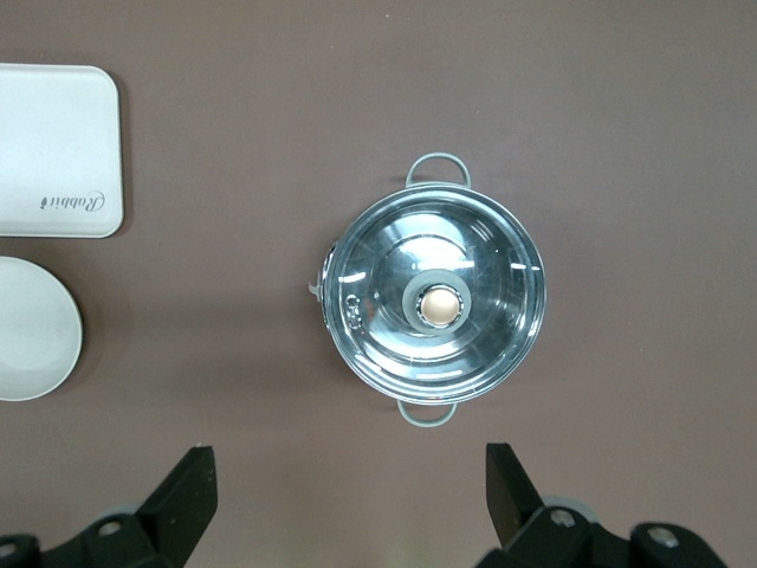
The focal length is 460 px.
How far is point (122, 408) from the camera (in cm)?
64.9
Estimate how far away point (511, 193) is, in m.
0.613
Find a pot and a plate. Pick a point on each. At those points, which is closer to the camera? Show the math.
Pot: at (433, 301), depth ~ 44.5 cm
Plate: at (31, 331), depth ~ 62.9 cm
Comparison: 44.5 < 62.9
Closer to the camera: pot
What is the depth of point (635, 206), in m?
0.614
